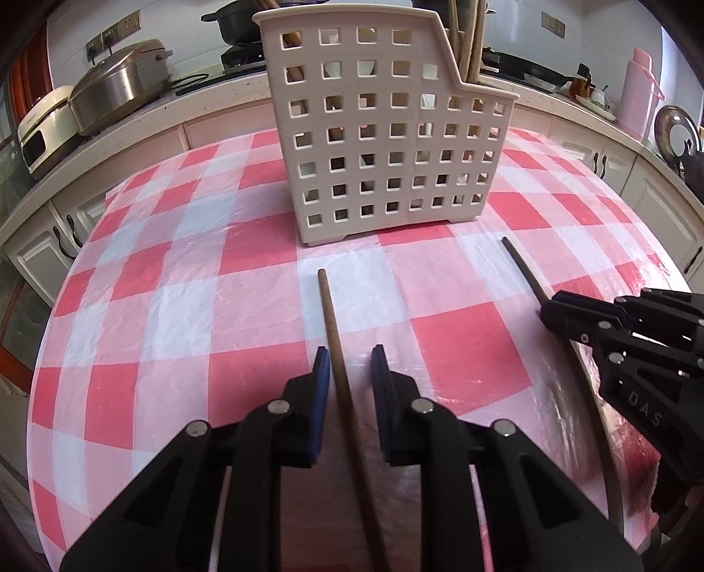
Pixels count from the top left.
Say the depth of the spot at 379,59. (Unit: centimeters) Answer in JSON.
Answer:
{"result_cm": 9.3}
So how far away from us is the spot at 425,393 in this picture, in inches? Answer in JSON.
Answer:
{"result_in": 4.8}
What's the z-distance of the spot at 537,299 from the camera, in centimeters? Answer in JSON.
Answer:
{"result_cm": 15.1}
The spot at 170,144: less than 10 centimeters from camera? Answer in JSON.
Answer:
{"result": false}
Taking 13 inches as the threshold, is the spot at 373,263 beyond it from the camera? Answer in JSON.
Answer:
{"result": false}
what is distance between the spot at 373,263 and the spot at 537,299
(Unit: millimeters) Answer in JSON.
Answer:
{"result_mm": 115}
